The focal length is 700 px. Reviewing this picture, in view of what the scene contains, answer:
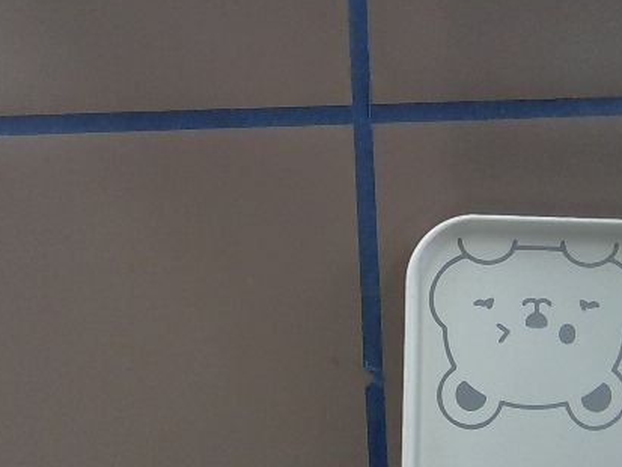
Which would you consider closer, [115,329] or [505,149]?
[115,329]

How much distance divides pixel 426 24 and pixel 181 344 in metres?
0.209

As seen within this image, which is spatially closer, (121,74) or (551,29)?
(121,74)

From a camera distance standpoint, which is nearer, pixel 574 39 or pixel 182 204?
pixel 182 204

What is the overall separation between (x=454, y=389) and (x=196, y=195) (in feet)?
0.548

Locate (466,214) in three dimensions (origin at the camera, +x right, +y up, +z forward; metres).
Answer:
(0.081, 0.010, 0.372)

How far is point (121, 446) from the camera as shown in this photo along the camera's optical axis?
34.8 cm

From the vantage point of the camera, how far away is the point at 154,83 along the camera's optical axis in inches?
14.20

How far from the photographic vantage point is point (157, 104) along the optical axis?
360 millimetres

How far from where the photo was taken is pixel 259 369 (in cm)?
35.7

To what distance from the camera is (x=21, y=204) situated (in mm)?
350

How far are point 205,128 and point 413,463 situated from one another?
0.203 meters

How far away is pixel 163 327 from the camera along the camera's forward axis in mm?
354

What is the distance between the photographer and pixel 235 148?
36.3 cm

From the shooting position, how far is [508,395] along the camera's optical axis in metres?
0.367

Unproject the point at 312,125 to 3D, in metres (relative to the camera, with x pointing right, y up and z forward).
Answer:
(0.001, 0.056, 0.367)

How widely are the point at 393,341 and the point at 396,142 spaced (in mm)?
104

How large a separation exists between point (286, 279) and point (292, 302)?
1.2cm

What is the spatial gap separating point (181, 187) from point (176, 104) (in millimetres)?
42

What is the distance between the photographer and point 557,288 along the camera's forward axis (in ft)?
1.224

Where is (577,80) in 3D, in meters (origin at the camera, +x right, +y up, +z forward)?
(0.140, 0.080, 0.382)
